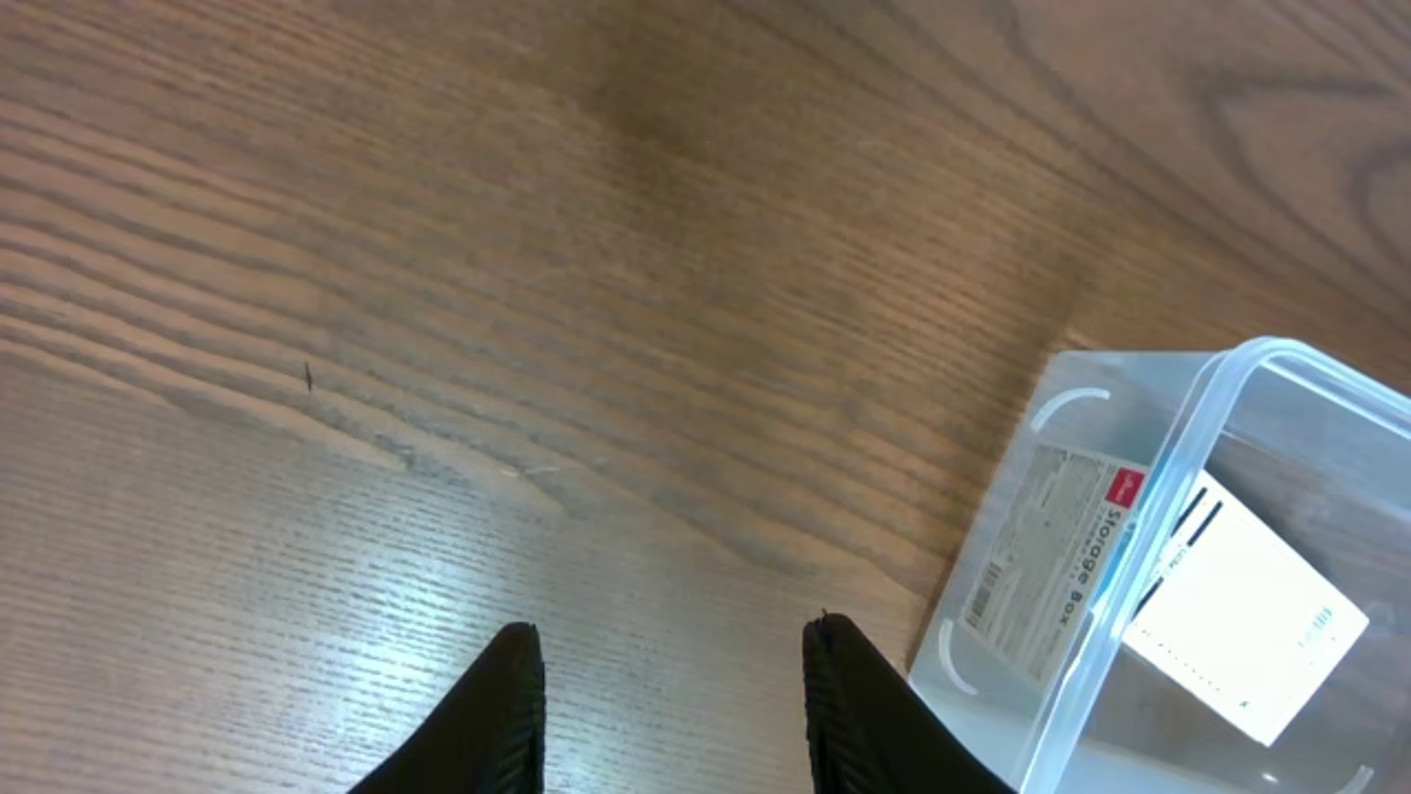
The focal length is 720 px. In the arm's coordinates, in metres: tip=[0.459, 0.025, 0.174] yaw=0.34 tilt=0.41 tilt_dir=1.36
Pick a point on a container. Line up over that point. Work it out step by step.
Container: pixel (1262, 415)
Where the gripper would land: (600, 436)
Error right in the image ~ 0.306 m
Error up in the image ~ 0.004 m
Image right, in the arm's axes = (cos(yaw), sin(yaw)) = (cos(0.34), sin(0.34)) = (0.943, 0.333)
Image up, in the arm's axes = (-sin(yaw), cos(yaw)) = (-0.333, 0.943)
Move = error right * image right + error up * image up = 0.306 * (0.943, 0.333) + 0.004 * (-0.333, 0.943) = (0.287, 0.106) m
New position = tip + move = (0.459, 0.025) + (0.287, 0.106) = (0.746, 0.131) m
Length of the move = sqrt(0.287**2 + 0.106**2) = 0.306 m
Lined up before the move (within 0.02 m)? 0.306 >= 0.02, so no
